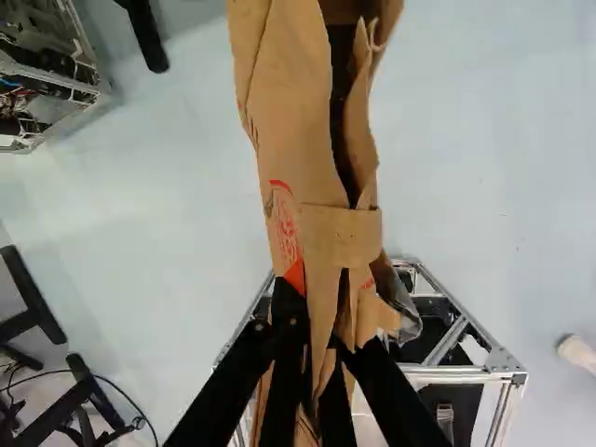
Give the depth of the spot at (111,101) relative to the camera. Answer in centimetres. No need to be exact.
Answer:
86 centimetres.
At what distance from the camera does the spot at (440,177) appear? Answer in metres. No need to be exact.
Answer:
0.81 metres.
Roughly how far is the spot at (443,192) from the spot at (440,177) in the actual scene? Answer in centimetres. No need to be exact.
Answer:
6 centimetres.
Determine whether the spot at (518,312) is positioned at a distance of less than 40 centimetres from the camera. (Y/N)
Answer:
N.
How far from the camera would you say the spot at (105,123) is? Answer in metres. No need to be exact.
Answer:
0.88 metres.
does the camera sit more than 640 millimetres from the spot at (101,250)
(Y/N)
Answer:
Y.
